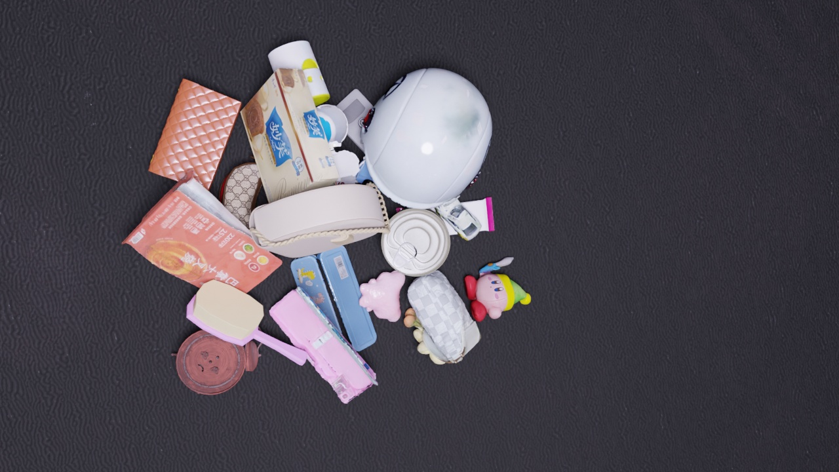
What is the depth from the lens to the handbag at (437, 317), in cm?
115.7
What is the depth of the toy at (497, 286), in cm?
121.0
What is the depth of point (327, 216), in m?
0.979
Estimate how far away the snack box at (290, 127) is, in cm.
104.6
